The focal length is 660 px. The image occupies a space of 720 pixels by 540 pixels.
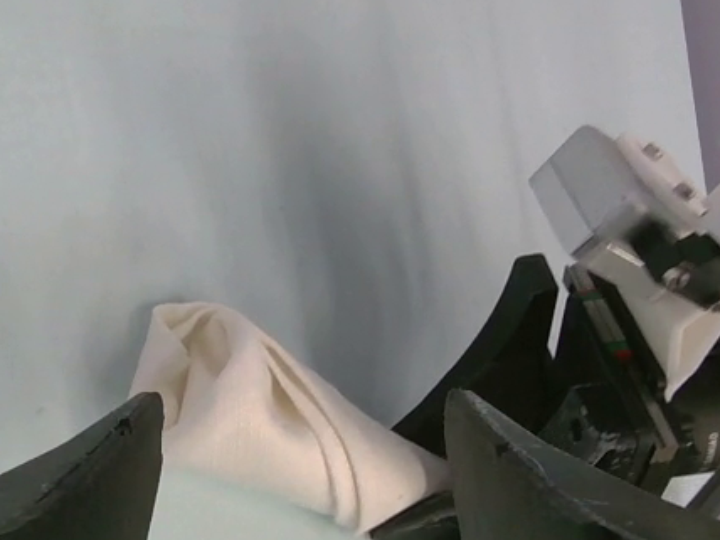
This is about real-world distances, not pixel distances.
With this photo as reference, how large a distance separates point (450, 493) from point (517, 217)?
0.211 meters

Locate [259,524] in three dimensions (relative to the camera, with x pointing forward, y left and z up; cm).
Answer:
(25.6, 4.0, -10.3)

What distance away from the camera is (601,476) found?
95mm

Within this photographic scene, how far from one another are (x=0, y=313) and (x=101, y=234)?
0.143 feet

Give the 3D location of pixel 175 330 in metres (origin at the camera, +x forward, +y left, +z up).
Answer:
(0.224, 0.064, -0.021)

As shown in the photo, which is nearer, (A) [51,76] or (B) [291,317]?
(A) [51,76]

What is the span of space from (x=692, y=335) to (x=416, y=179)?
0.177m

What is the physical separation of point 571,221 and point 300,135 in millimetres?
139

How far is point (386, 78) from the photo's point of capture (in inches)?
13.43

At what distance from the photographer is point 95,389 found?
21.4 cm

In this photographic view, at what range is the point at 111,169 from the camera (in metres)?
0.228

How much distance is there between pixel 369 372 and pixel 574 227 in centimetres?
14.2

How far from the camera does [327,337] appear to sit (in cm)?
29.4

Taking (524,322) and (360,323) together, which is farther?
(360,323)

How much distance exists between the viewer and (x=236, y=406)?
21.3 cm

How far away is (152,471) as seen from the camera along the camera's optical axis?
0.438ft

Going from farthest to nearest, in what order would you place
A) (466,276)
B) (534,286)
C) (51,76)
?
(466,276)
(534,286)
(51,76)

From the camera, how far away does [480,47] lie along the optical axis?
40.8cm

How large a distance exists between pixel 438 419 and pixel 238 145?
0.141 metres

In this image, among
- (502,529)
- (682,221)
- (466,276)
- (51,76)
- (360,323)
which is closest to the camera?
(502,529)

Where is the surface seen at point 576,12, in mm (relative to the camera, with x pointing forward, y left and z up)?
(507, -156, 186)

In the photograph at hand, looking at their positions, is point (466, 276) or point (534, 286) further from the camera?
point (466, 276)

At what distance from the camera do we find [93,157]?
223 millimetres
